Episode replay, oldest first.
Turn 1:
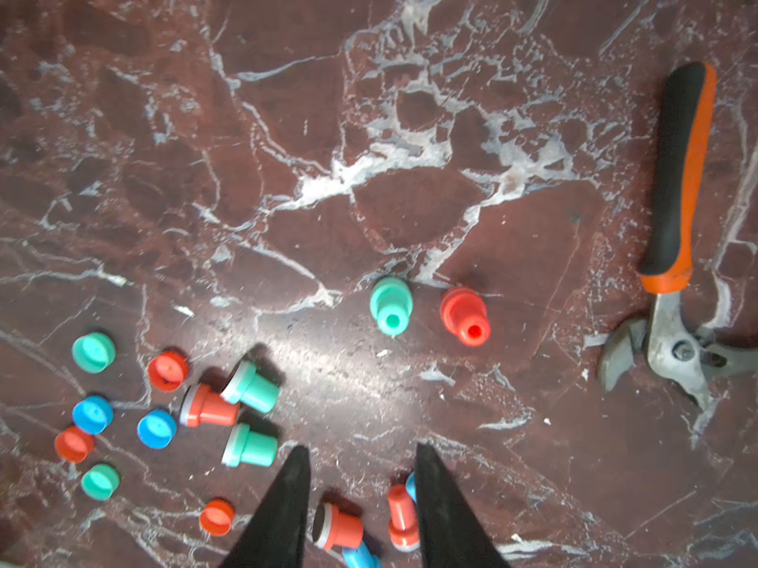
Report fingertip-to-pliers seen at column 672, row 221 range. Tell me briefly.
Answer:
20.0 centimetres away.
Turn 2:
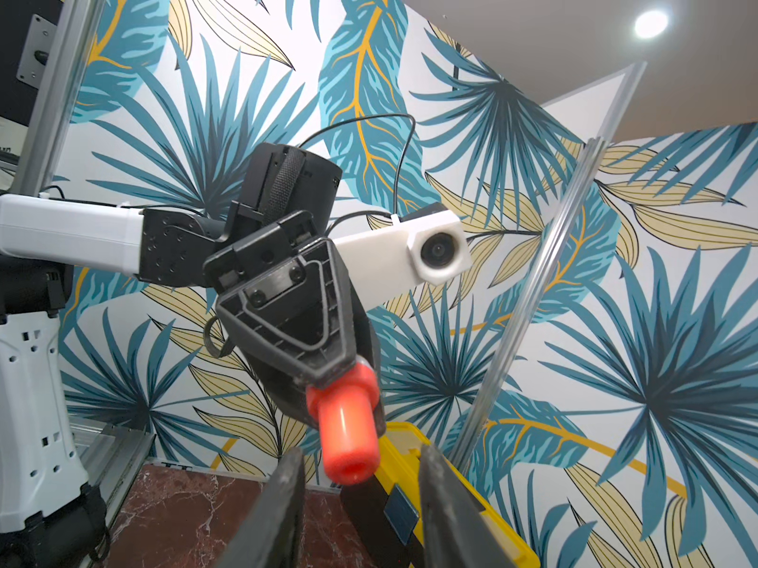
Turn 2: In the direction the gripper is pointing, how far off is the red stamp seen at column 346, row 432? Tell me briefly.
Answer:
About 0.6 centimetres, forward only.
